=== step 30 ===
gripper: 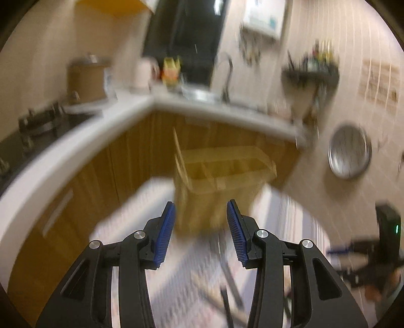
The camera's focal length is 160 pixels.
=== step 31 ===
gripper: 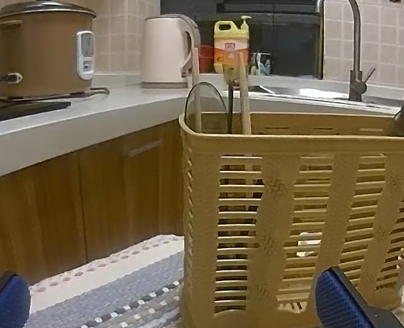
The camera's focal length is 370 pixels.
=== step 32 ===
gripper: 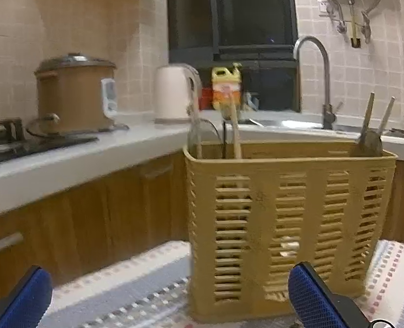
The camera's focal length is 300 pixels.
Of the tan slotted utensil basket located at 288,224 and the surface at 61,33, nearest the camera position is the tan slotted utensil basket located at 288,224.
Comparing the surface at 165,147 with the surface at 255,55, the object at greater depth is the surface at 255,55.
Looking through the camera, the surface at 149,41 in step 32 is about 1393 mm away.
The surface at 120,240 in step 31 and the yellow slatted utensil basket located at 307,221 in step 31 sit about 545 mm from each other.
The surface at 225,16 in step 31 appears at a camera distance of 1487 mm.
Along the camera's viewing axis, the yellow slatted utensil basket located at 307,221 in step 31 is 222 mm out.
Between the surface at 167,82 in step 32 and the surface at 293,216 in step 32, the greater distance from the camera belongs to the surface at 167,82 in step 32.
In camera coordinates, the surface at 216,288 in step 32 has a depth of 234 mm.
